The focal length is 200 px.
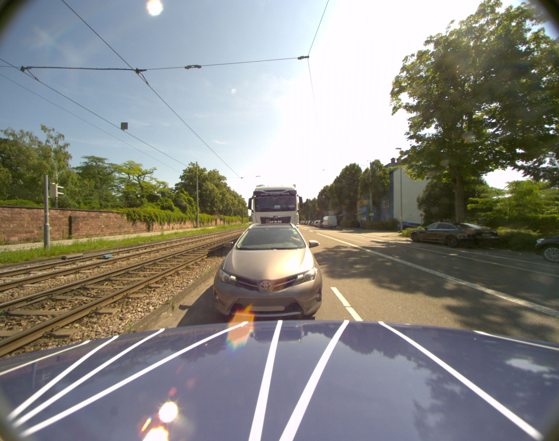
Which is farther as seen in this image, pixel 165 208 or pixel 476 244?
pixel 165 208

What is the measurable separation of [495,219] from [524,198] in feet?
6.73

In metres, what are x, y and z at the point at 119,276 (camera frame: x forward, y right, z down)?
(5.76, -4.73, 1.57)

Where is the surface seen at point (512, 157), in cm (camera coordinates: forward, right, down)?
(1256, 1481, -418)

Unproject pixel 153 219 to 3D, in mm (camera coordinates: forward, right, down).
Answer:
(21780, -14072, -360)

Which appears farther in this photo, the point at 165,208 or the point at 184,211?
the point at 184,211

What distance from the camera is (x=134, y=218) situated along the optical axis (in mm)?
19130

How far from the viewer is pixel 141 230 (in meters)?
20.2

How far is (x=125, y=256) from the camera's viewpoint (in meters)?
9.71

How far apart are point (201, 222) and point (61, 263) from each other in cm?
3029

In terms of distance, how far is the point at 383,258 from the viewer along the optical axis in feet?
26.2

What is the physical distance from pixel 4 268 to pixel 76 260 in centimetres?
195

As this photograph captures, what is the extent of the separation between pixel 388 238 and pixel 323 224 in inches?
1061

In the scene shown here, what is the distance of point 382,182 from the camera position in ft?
95.3

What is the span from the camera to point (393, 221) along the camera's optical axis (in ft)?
99.5

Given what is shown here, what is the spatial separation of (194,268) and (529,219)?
20.5 meters

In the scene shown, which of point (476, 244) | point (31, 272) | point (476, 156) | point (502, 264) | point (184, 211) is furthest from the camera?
point (184, 211)

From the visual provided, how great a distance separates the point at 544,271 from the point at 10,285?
15928 mm

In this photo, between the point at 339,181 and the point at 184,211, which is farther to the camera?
the point at 339,181

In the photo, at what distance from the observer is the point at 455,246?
11.0 m

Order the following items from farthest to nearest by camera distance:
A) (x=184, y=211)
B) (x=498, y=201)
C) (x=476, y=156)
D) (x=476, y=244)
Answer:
1. (x=184, y=211)
2. (x=498, y=201)
3. (x=476, y=156)
4. (x=476, y=244)

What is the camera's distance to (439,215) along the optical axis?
19557 millimetres

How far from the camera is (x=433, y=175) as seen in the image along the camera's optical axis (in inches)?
656
